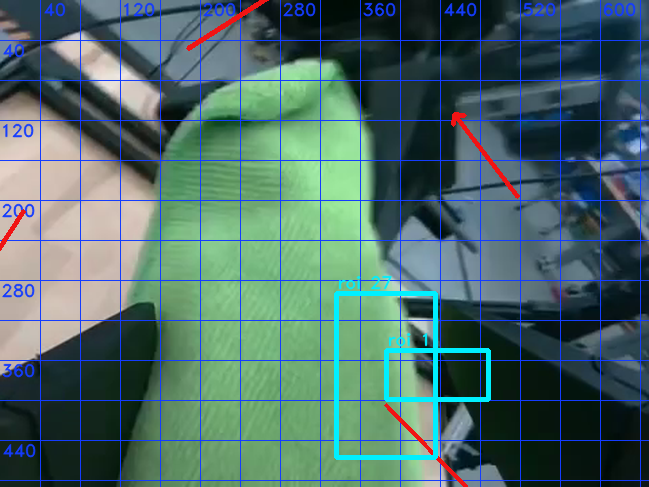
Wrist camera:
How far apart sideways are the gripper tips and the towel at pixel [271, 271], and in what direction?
Best guess: 8 millimetres left.
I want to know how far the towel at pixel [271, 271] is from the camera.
104 millimetres from the camera.
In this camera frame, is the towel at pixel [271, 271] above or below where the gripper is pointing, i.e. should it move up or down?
Up, in its own frame.
